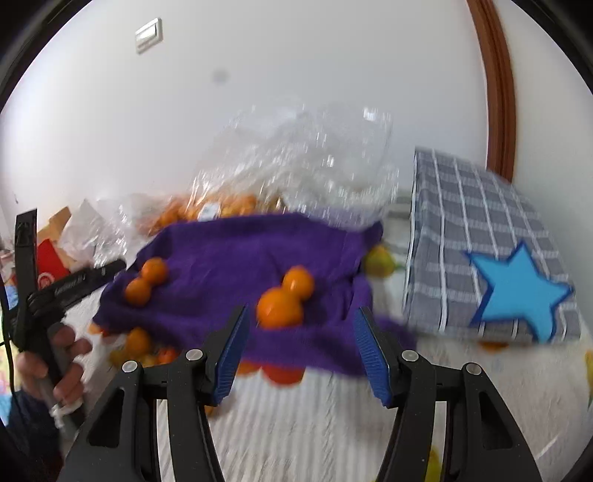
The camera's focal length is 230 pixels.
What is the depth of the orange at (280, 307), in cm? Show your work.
True size ≈ 3.9 cm
Edges: (256, 311), (300, 304)
Size in pixels = √((300 − 256)² + (311 − 304)²) = 45 px
Depth = focal length × true size / size in pixels = 230 × 3.9 / 45 = 19.9 cm
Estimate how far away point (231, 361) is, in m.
0.079
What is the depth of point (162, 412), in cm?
14.1
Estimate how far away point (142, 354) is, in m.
0.175
